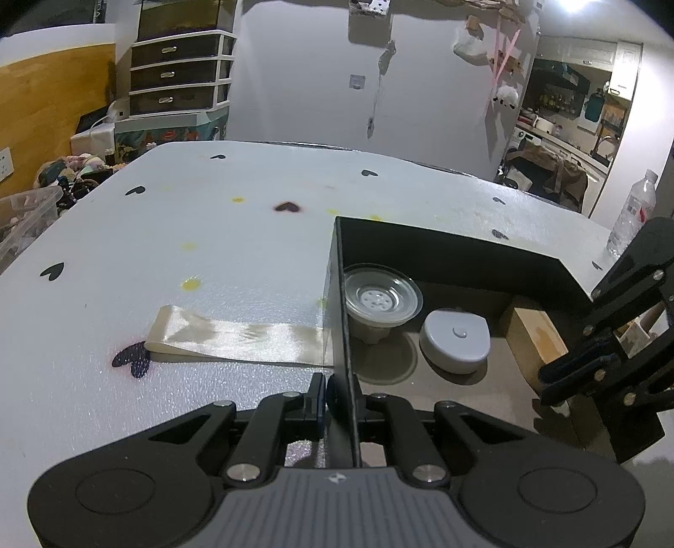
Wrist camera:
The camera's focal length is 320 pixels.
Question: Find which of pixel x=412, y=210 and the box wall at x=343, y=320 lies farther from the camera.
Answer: pixel x=412, y=210

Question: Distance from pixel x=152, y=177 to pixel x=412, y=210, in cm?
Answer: around 37.4 cm

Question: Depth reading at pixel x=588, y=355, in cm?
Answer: around 14.4 cm

